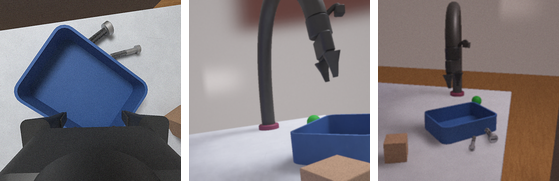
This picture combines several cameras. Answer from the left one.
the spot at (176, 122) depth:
0.325 meters.
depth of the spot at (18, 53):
0.327 meters.
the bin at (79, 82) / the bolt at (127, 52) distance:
0.165 meters.
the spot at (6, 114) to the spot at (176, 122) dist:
0.479 meters.
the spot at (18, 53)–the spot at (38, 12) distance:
0.584 meters.
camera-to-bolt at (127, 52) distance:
0.337 meters.
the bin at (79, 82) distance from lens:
0.345 meters.
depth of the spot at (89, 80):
0.348 meters.
